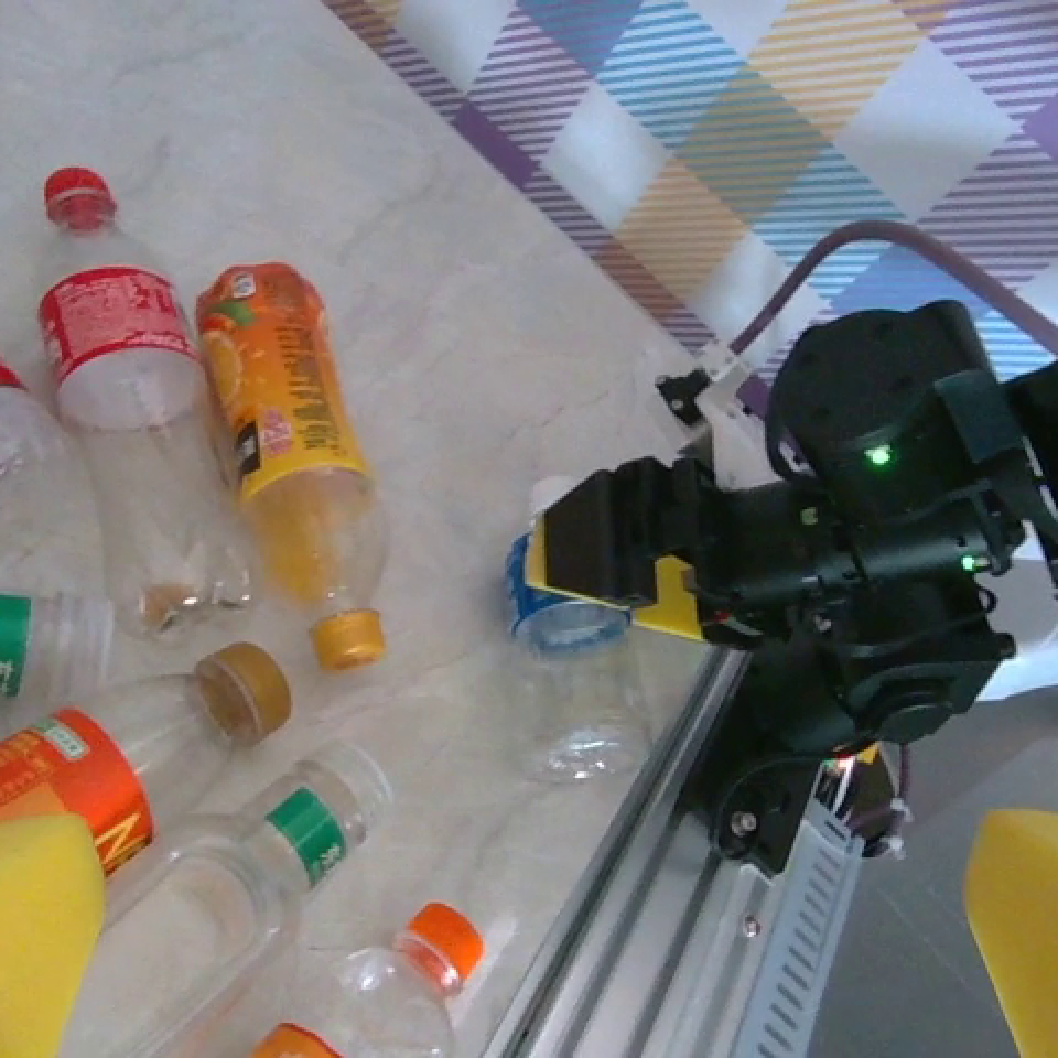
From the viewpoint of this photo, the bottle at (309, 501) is 0.379 m away.
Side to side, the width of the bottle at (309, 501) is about 0.054 m.
